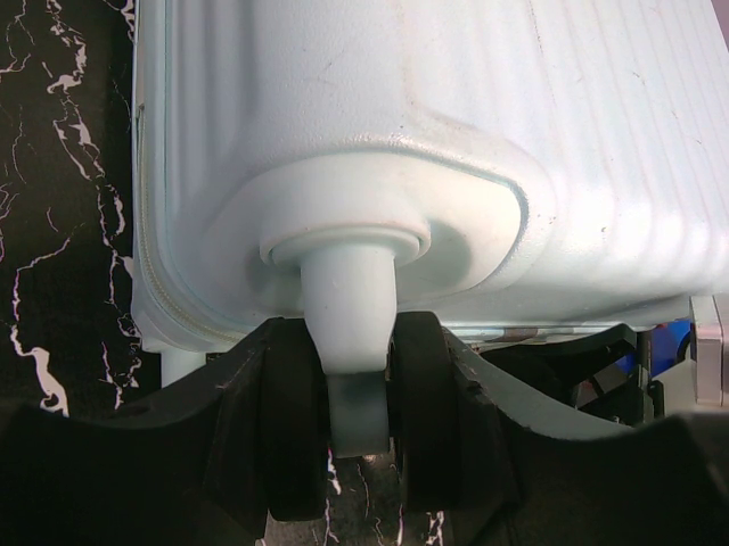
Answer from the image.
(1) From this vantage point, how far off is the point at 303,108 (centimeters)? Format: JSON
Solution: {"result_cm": 11}
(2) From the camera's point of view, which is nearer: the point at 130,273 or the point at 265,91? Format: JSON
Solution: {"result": "point at 265,91"}
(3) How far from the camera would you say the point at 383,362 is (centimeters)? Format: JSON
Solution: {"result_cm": 11}
